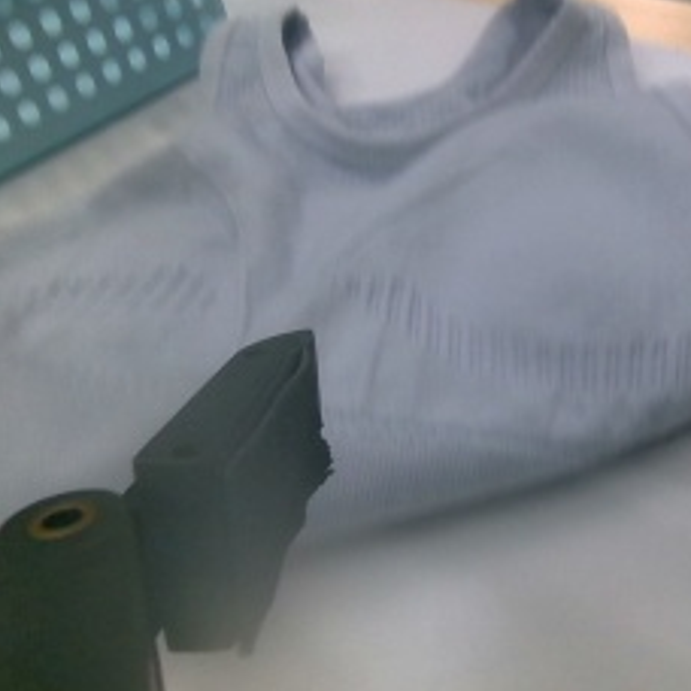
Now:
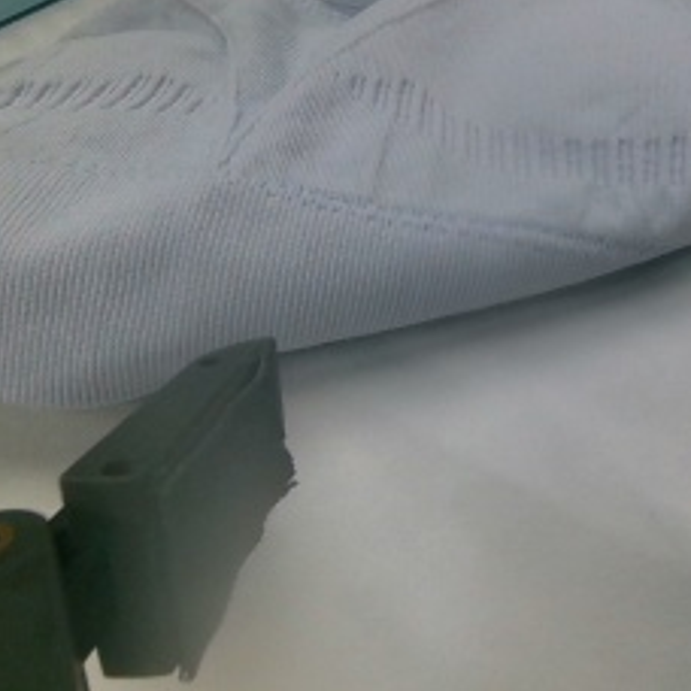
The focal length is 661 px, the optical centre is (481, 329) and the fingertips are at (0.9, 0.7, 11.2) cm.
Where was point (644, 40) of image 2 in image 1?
[608, 248]
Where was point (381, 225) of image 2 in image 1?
[371, 438]
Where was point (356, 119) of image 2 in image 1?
[351, 325]
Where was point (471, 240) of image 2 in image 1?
[449, 452]
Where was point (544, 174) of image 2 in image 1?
[516, 381]
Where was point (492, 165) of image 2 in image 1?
[471, 372]
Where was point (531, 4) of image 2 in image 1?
[510, 204]
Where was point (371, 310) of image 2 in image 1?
[363, 505]
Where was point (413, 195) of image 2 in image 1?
[400, 405]
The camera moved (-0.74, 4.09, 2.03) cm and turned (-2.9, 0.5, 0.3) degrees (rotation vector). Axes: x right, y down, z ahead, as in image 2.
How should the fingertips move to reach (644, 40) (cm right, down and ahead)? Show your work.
In image 1: (608, 248)
Lens distortion: small
With the camera's turn undone = (608, 248) rotated by (2.9, -0.5, -0.3) degrees = (602, 213)
Shift in y = 213 - 40 = 173 px
Pixels from centre = 213 - 329 = -116 px
Depth = (focal length · move down - pixels from centre · move ahead) / shift = (661 · 4.09 - (-116) · 2.03) / 173 = (2703.49 - (-235.48)) / 173 = 2938.97 / 173 = 17.0 cm
Right of the camera = (x - centre x) · depth / focal length = (644 - 481) · 17.0 / 661 = 4.2 cm
Down from the camera = (y - centre y) · depth / focal length = (40 - 329) · 17.0 / 661 = -7.4 cm
Offset = (right, down, depth) - fingertips = (4.2, -7.4, 17.0) - (0.9, 0.7, 11.2) = (3.3, -8.1, 5.8) cm
Between the fingers? no
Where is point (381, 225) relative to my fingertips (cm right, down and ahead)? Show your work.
In image 1: (371, 438)
Lens distortion: small
With the camera's turn undone = (371, 438) rotated by (2.9, -0.5, -0.3) degrees = (366, 405)
Shift in y = 405 - 225 = 180 px
Pixels from centre = 405 - 329 = 76 px
Depth = (focal length · move down - pixels from centre · move ahead) / shift = (661 · 4.09 - 76 · 2.03) / 180 = (2703.49 - 154.28) / 180 = 2549.21 / 180 = 14.2 cm
Right of the camera = (x - centre x) · depth / focal length = (381 - 481) · 14.2 / 661 = -2.1 cm
Down from the camera = (y - centre y) · depth / focal length = (225 - 329) · 14.2 / 661 = -2.2 cm
Offset = (right, down, depth) - fingertips = (-2.1, -2.2, 14.2) - (0.9, 0.7, 11.2) = (-3.0, -2.9, 3.0) cm
Between the fingers? no
